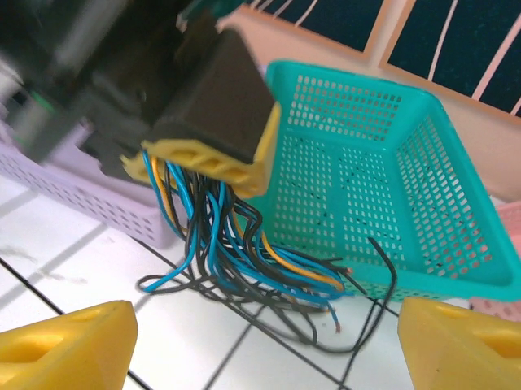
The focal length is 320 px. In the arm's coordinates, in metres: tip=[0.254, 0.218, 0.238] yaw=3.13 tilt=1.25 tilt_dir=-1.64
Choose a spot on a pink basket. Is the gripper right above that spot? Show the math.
Pink basket: at (509, 213)
Going straight down, the gripper lands: below the image
Offset right in the image ≈ 0.332 m
Offset up in the image ≈ 0.224 m
Image right, in the arm's axes = (cos(yaw), sin(yaw)) = (cos(3.13), sin(3.13)) = (-1.000, 0.012)
Image up, in the arm's axes = (-sin(yaw), cos(yaw)) = (-0.012, -1.000)
Move = offset right × image right + offset up × image up = 0.332 × (-1.000, 0.012) + 0.224 × (-0.012, -1.000) = (-0.335, -0.220) m
Target = tip + move = (0.254, 0.218) + (-0.335, -0.220) = (-0.081, -0.002) m
Distance to move = √((-0.335)² + (-0.220)²) = 0.401 m
Lined up (within 0.02 m)? 0.401 ≥ 0.02, so no
